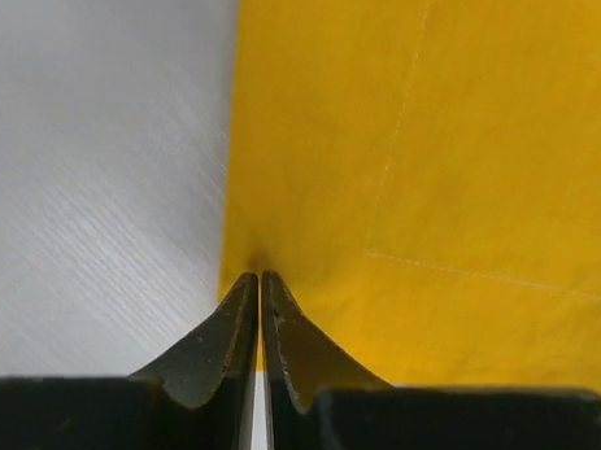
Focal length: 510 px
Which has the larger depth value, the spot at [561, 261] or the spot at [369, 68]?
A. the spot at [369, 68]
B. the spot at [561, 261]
B. the spot at [561, 261]

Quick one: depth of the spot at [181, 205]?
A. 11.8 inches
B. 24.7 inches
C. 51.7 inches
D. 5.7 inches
D. 5.7 inches

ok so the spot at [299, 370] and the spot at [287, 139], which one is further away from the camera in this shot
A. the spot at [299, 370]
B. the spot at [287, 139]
B. the spot at [287, 139]

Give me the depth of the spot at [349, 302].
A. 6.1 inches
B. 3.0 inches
A. 6.1 inches

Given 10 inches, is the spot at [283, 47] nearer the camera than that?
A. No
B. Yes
B. Yes

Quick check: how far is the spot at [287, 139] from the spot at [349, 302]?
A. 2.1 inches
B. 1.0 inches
A. 2.1 inches

